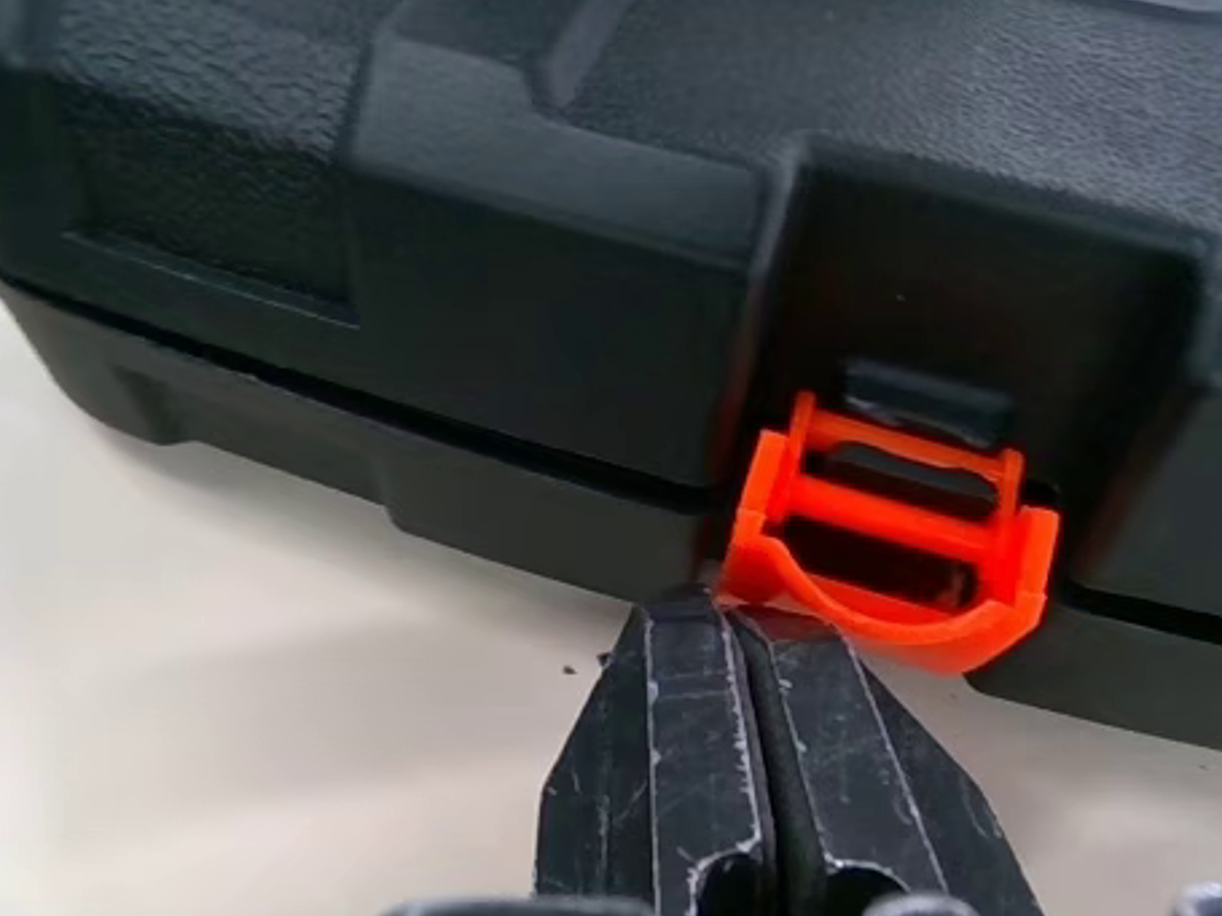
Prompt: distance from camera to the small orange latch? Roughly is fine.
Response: From the viewpoint of this photo, the small orange latch is 96 millimetres away.

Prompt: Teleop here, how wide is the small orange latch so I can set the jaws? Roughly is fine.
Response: In reality, the small orange latch is 29 millimetres wide.

